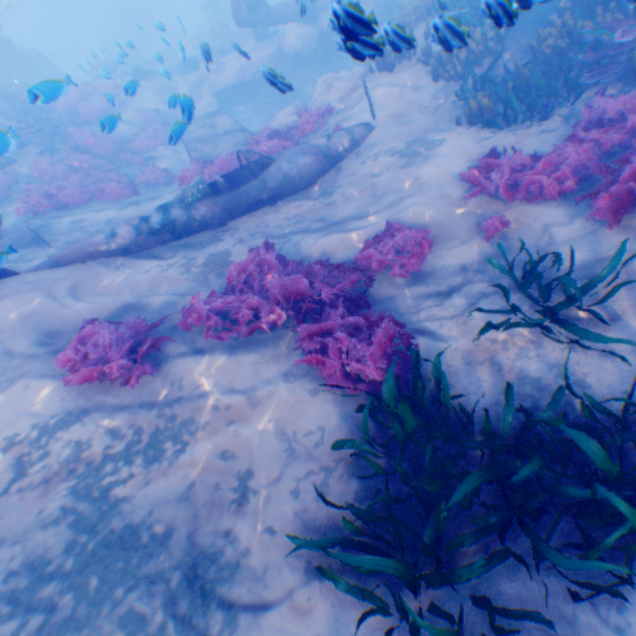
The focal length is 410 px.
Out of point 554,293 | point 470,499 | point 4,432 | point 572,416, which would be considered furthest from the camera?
point 4,432

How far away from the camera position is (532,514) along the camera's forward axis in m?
3.59

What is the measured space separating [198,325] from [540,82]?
8.38 metres

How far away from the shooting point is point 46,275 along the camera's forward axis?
796cm

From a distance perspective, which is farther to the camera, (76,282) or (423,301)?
(76,282)

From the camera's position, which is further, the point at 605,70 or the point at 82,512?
the point at 605,70

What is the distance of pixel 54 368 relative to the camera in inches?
245

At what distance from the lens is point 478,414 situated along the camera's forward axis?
4.55 m

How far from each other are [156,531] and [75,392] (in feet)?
8.13

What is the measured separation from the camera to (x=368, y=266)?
6721mm

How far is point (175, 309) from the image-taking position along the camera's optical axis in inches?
275

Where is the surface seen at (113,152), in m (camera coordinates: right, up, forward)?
(-8.37, 6.83, 16.53)

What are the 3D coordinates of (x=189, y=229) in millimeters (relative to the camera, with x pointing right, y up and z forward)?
(-2795, 1952, 8861)

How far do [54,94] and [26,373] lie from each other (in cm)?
482

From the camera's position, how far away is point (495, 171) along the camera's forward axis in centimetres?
673

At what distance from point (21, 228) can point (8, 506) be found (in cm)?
719

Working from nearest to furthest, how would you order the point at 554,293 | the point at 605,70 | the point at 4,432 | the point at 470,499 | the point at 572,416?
the point at 470,499 → the point at 572,416 → the point at 554,293 → the point at 4,432 → the point at 605,70

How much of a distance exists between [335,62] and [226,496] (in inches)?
861

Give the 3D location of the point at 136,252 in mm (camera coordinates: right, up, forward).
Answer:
(-3812, 1404, 8611)

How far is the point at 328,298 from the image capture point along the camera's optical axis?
6.16m

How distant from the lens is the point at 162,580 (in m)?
4.30

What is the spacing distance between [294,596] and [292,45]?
72.9 feet

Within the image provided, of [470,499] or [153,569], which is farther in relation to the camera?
[153,569]
